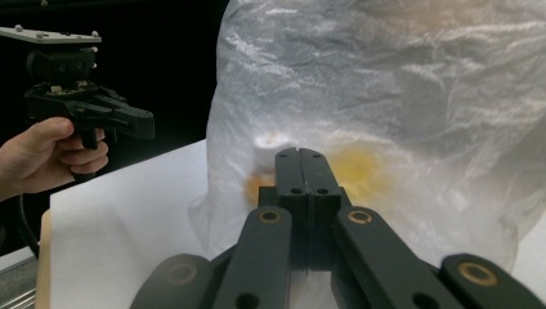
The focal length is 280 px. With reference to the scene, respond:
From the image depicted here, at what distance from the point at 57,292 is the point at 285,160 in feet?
1.154

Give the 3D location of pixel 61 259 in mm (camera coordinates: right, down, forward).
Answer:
(-271, 135, 356)

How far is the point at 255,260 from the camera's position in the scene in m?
0.056

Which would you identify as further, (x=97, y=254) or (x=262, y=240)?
(x=97, y=254)

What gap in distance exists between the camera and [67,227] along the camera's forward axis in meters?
0.412

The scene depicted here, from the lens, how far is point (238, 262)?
56 millimetres

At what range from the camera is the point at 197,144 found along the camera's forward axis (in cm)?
62.4

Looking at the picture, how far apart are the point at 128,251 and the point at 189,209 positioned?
0.321 ft

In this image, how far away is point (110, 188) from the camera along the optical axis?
496 mm

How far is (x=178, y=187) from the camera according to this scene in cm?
47.8

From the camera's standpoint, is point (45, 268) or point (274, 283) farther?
point (45, 268)

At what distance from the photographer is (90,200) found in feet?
1.539

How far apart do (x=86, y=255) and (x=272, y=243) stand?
15.55 inches

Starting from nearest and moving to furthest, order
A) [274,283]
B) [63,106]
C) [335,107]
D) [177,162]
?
[274,283], [335,107], [63,106], [177,162]

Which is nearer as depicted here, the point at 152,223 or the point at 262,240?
the point at 262,240

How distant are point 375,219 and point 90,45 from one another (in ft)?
1.189

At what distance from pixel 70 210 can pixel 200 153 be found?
240 mm

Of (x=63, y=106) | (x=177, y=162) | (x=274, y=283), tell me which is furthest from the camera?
(x=177, y=162)

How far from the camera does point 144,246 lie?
36.0 centimetres

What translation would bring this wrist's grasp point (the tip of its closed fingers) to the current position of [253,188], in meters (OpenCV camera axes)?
(-0.024, 0.020, 0.102)

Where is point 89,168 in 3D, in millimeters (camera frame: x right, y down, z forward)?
(-214, 16, 325)

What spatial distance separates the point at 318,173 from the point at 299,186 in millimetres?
11

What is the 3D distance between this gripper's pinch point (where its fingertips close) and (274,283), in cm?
6.5

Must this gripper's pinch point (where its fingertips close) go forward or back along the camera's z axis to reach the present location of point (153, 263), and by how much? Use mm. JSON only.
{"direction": "forward", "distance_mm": 220}

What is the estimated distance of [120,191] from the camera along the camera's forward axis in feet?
1.596

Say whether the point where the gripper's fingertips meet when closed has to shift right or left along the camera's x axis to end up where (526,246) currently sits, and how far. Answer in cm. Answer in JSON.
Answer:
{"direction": "right", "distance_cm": 26.0}

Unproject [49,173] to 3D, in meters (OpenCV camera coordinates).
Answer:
(-0.254, 0.022, 0.316)
